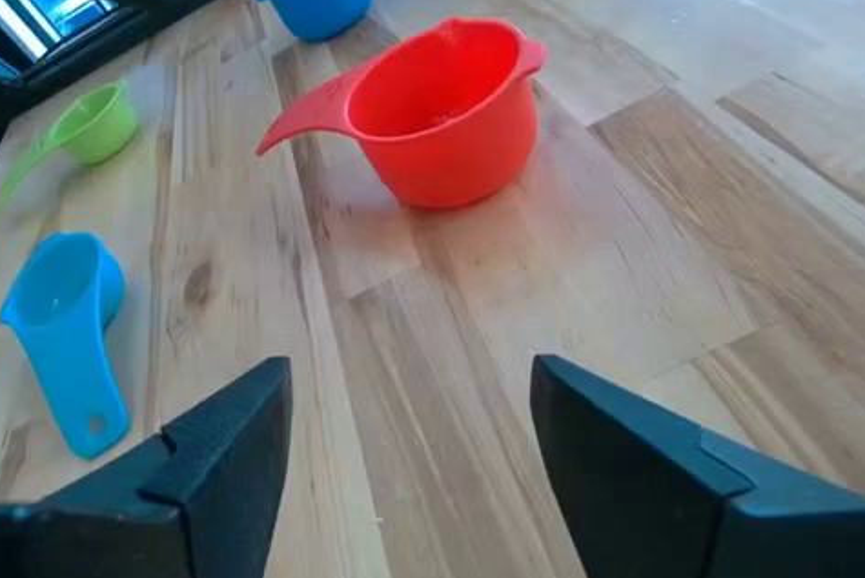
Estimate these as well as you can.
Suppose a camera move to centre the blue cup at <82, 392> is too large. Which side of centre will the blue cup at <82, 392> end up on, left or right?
right

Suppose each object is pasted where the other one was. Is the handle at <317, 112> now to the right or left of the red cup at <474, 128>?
right

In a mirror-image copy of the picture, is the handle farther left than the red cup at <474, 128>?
no

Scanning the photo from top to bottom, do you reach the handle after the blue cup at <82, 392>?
no

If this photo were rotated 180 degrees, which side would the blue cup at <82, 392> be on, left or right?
right

